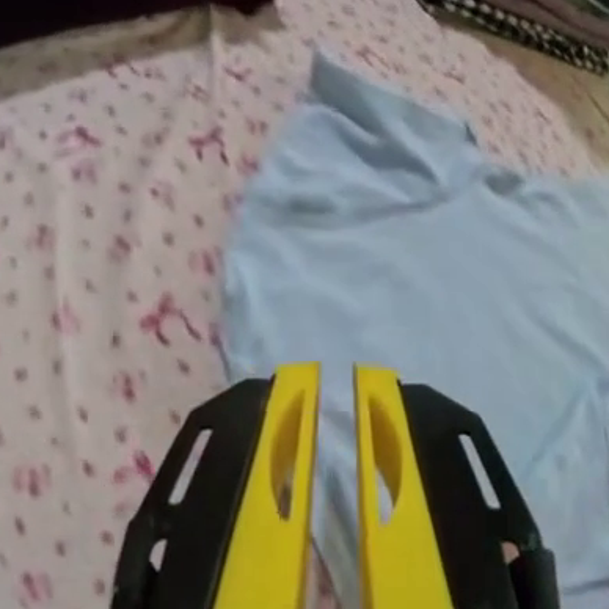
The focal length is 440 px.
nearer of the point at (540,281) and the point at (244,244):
the point at (244,244)
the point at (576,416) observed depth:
25.2 cm
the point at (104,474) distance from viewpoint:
17.6 cm
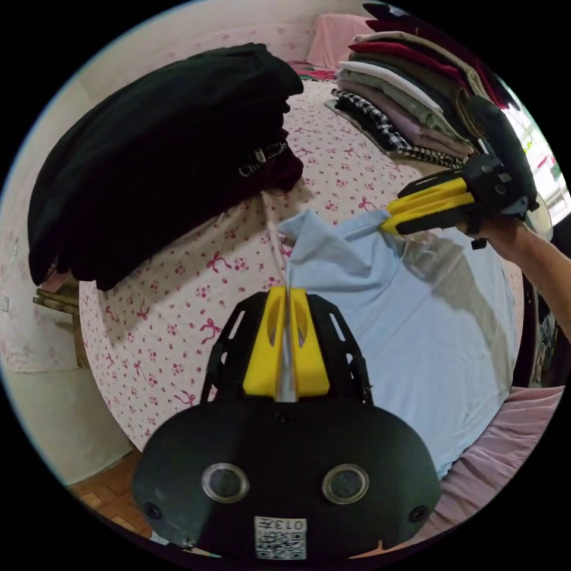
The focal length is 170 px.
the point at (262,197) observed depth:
19.2 cm
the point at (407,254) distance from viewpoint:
17.7 cm
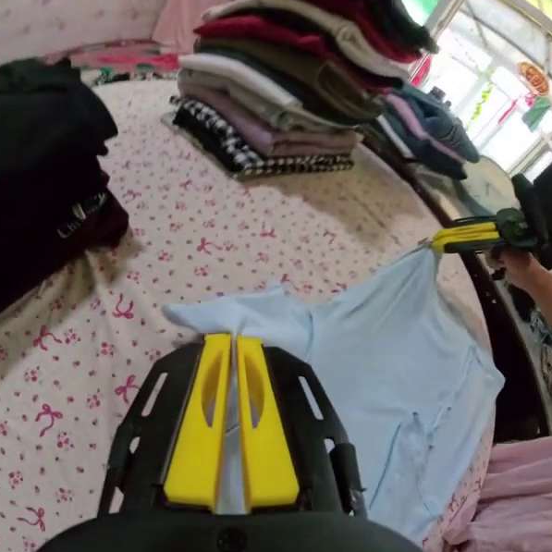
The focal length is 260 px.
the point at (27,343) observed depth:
16.5 cm
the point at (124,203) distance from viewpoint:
29.9 cm
